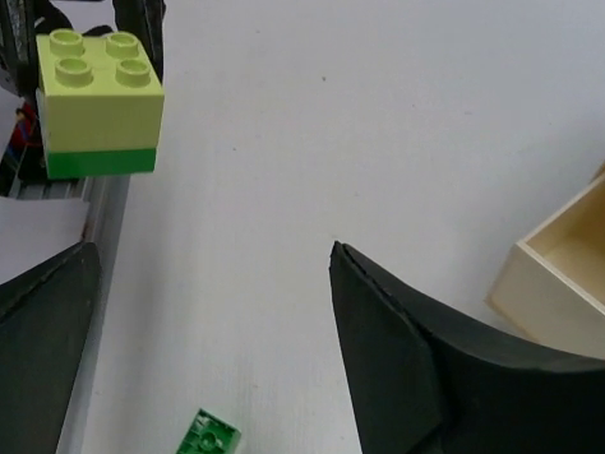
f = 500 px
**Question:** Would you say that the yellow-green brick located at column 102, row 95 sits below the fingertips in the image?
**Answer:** No.

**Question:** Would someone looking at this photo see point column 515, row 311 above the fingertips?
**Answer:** No.

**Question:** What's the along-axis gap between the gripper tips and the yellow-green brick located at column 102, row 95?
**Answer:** Approx. 22 mm.

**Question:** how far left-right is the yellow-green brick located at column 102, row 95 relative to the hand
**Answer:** 29 mm to the left.

